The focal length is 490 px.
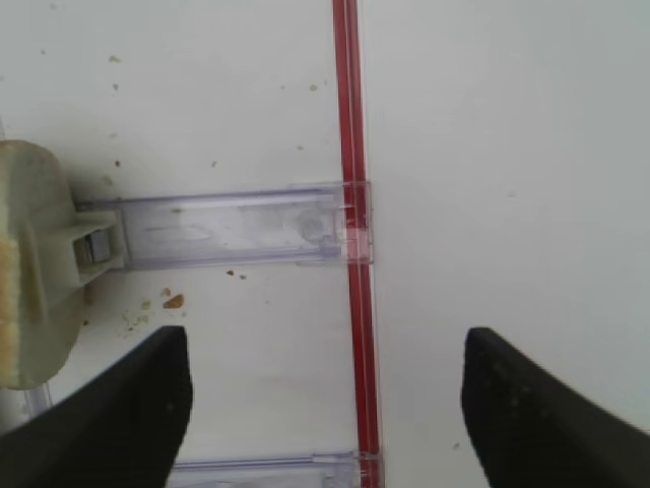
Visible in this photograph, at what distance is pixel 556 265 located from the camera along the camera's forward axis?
0.234 meters

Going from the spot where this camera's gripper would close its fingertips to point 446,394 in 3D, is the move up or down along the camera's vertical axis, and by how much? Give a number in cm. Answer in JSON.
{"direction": "down", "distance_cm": 5.0}

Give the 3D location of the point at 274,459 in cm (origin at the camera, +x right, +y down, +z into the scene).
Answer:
(-2.7, 11.9, 25.9)

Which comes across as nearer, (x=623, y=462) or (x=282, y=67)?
(x=623, y=462)

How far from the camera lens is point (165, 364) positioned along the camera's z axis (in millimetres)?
102

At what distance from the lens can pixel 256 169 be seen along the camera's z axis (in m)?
0.226

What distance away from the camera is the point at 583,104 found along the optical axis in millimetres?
217

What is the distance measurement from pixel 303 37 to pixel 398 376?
0.544 ft

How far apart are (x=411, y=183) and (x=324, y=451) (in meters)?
0.145

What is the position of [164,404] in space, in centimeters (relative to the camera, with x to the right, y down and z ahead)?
(-3.3, 3.6, 10.2)

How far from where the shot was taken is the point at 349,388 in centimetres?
25.0

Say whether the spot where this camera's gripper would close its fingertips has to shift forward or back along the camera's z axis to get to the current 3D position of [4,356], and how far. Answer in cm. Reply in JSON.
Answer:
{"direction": "forward", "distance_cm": 3.6}

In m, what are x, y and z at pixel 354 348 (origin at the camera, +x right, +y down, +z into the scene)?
(0.014, 0.059, 0.245)

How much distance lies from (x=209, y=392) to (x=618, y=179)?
0.716ft

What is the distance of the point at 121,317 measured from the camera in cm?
24.3

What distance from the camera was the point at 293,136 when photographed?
0.729 feet

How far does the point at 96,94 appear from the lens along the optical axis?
0.721 ft

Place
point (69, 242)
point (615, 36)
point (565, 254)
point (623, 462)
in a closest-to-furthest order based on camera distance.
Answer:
point (623, 462)
point (69, 242)
point (615, 36)
point (565, 254)

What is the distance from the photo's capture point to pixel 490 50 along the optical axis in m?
0.213

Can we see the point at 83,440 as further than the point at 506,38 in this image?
No

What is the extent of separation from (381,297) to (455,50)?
116 millimetres

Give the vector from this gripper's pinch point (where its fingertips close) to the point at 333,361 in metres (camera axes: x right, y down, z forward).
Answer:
(0.003, 0.033, 0.127)

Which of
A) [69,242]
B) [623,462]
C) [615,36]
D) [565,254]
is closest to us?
[623,462]

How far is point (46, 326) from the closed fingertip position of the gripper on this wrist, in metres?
0.117

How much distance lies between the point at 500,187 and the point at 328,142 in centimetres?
8.1

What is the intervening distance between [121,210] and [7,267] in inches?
3.18

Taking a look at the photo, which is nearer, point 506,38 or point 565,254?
point 506,38
